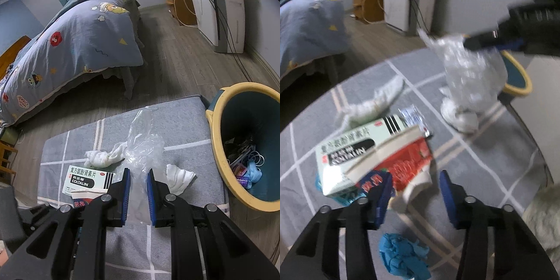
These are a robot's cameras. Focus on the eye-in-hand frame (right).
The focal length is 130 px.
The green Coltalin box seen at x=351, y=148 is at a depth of 5.8 inches.
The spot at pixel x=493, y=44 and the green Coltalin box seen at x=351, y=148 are 7.4 inches apart.
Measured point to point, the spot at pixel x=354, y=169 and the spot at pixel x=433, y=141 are 4.4 inches apart.
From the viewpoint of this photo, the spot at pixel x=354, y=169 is 4.8 inches away.
